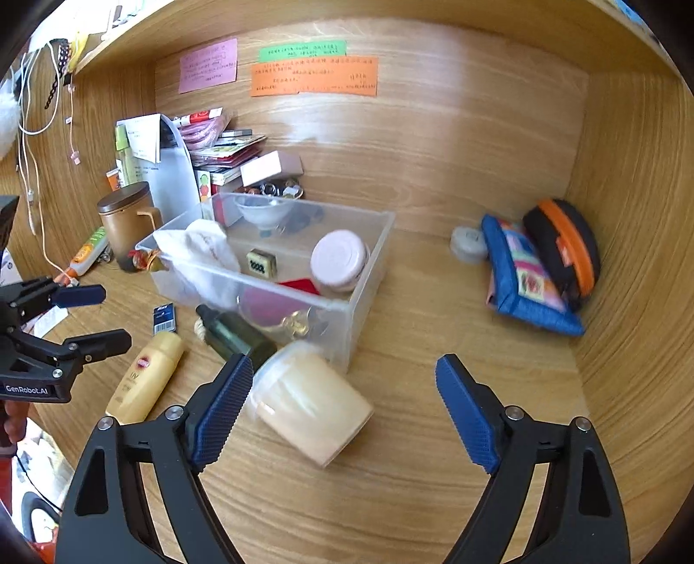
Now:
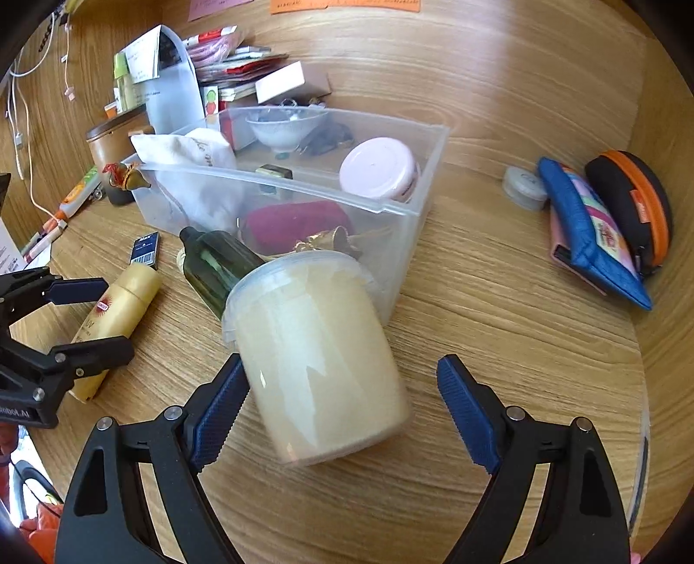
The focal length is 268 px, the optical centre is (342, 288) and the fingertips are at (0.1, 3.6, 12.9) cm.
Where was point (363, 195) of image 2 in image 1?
[327, 280]
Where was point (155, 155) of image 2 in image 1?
[173, 249]
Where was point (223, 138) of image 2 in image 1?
[220, 229]
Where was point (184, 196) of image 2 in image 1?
[197, 281]
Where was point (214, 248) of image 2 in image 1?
[226, 323]
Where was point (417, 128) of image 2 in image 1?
[370, 216]
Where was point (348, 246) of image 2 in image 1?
[318, 318]
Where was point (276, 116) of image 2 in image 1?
[259, 200]
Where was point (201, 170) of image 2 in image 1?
[210, 266]
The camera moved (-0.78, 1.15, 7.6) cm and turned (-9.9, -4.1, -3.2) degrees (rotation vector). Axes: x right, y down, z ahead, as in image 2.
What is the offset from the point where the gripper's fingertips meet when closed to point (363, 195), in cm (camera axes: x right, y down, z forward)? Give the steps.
Match in image 1: (327, 280)
Lens distortion: too large to triangulate
Estimated depth ≈ 18.7 cm
Right of the camera ≈ 1.5 cm
Down from the camera ≈ -6.8 cm
Offset = (right, down, depth) - fingertips = (1.5, -6.8, 18.7) - (0.1, 3.6, 12.9) = (1.4, -10.4, 5.8) cm
Between the fingers? no
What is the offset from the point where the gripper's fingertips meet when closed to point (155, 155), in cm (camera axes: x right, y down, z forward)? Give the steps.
Match in image 1: (173, 249)
Lens distortion: too large to triangulate
Estimated depth ≈ 13.6 cm
Right of the camera ≈ -13.1 cm
Down from the camera ≈ -9.3 cm
Offset = (right, down, depth) - fingertips = (-13.1, -9.3, 13.6) - (0.1, 3.6, 12.9) = (-13.2, -12.9, 0.7) cm
Between the fingers? no
